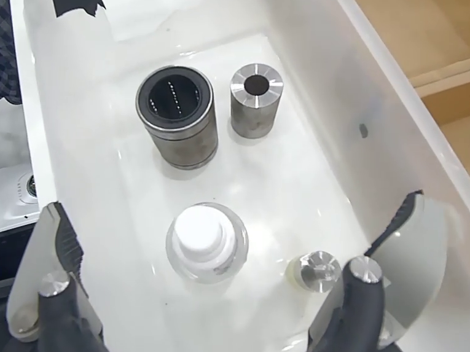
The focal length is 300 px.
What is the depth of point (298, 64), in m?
0.258
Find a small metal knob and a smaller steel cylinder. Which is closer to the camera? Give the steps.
Small metal knob: at (319, 269), depth: about 17.4 cm
Smaller steel cylinder: at (257, 100), depth: about 20.8 cm
Compare the depths: 17.4 < 20.8
Closer: small metal knob
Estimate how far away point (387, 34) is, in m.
0.277
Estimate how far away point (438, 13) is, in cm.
28.1
